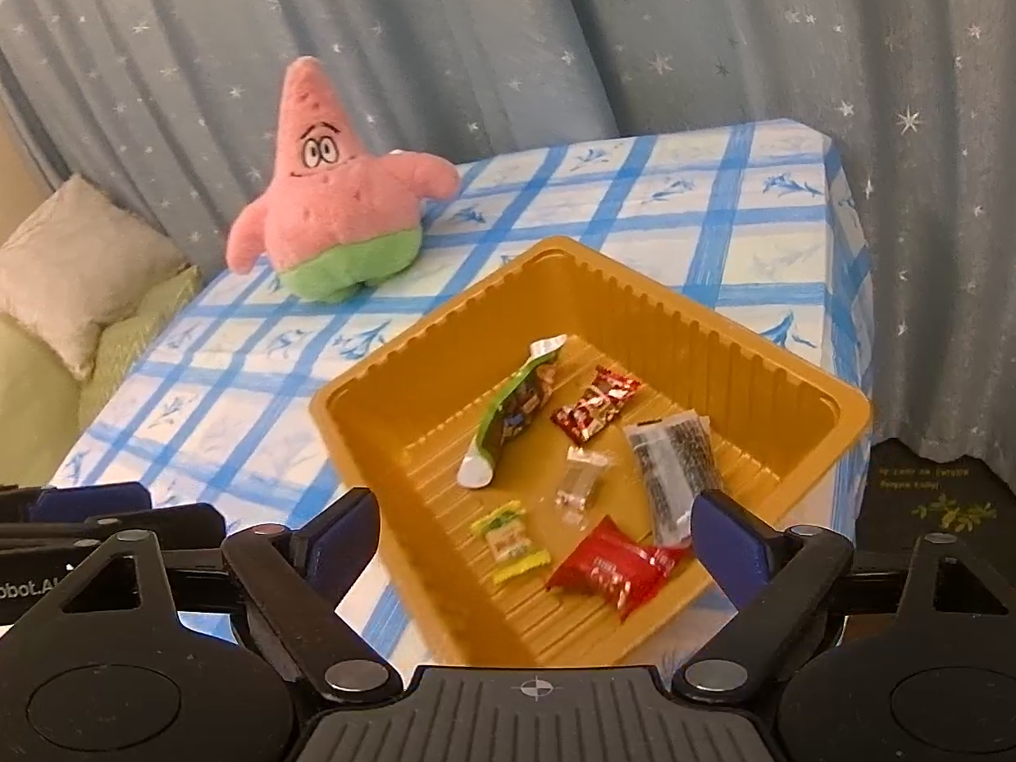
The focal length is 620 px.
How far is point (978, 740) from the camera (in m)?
0.038
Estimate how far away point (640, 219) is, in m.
0.553
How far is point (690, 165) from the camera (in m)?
0.610
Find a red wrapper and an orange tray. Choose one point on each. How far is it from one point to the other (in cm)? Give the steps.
Red wrapper: pixel (612, 390), depth ≈ 38.1 cm
Orange tray: pixel (398, 419), depth ≈ 41.3 cm
Gap in the image plane ≈ 14.3 cm
Depth gap = 41.3 - 38.1 = 3.2 cm
Distance = √(gap in the image plane² + depth gap²) = √(14.3² + 3.2²) = 14.7 cm
